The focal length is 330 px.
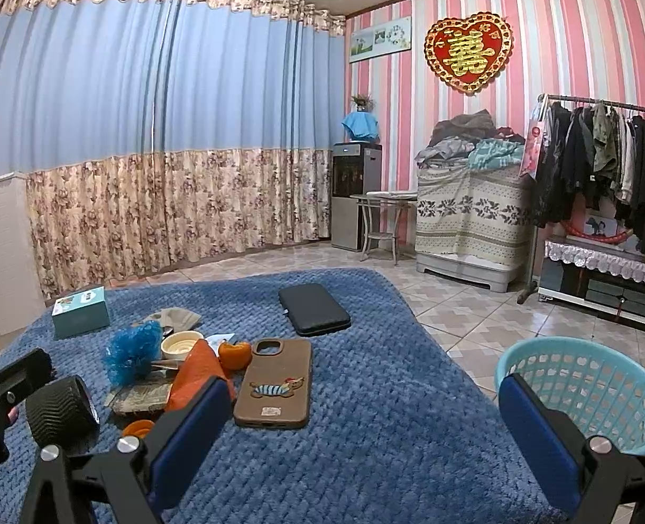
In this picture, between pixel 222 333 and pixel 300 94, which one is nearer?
pixel 222 333

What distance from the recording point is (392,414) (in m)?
0.284

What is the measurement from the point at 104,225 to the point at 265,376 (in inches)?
93.07

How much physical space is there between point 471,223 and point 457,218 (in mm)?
110

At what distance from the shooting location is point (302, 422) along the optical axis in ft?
0.915

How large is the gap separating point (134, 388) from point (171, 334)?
0.123m

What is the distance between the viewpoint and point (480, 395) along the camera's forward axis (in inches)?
11.96

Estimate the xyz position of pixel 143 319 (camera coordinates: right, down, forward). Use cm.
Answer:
(-31.3, 9.2, 49.7)

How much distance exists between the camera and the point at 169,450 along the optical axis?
0.065 meters

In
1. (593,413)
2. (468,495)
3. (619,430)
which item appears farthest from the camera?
(593,413)

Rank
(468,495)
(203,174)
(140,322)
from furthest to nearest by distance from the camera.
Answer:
(203,174)
(140,322)
(468,495)

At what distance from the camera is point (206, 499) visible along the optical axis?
0.627ft

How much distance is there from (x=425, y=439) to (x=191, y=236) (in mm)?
2662

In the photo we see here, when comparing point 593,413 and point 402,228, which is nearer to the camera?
point 593,413

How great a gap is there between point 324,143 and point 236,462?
325.6 centimetres

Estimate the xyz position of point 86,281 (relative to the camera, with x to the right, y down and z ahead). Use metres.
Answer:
(-1.825, 0.112, 2.023)

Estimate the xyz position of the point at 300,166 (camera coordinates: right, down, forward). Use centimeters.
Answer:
(-23.0, -91.7, 306.4)

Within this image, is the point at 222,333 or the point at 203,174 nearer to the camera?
the point at 222,333

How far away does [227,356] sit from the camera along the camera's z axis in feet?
1.171

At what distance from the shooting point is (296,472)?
22.4 cm

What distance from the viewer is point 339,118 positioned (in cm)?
322.6

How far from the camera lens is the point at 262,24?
242.5 cm

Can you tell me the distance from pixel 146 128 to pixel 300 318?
2373mm
